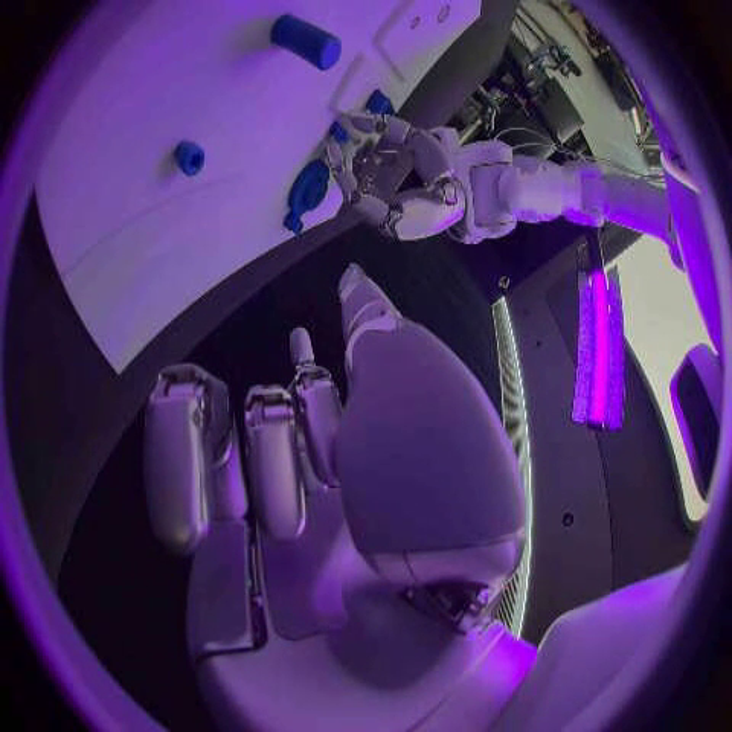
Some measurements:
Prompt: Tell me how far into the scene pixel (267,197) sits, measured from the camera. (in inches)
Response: Pixel (267,197) sits about 6.5 inches away.

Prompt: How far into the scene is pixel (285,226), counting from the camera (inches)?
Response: Its depth is about 9.1 inches.

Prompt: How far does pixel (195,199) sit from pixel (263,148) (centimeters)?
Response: Just about 6.1 centimeters.

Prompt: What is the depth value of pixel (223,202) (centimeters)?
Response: Depth: 12.0 centimeters.

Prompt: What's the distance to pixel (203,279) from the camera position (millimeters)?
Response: 161 millimeters or so.

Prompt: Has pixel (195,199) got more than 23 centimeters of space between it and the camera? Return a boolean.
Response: False

